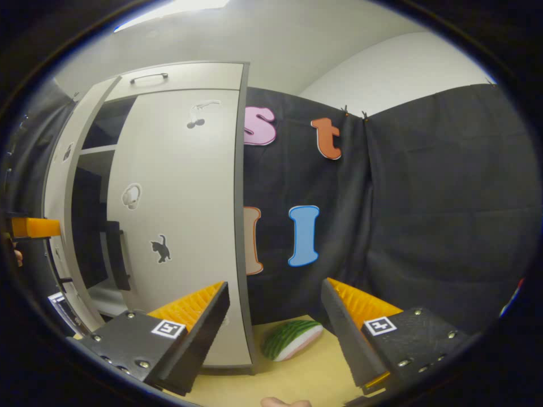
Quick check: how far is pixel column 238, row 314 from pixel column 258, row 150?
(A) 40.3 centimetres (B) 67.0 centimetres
B
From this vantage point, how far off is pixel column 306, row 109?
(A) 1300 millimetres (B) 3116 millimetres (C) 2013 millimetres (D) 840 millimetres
D
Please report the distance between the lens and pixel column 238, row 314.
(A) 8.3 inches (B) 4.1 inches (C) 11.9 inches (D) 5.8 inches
C
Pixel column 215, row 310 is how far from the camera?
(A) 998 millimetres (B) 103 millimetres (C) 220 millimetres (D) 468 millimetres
B
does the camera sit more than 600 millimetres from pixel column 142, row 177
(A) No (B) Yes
A
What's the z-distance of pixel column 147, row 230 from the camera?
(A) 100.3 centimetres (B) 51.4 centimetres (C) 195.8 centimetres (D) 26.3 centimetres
D
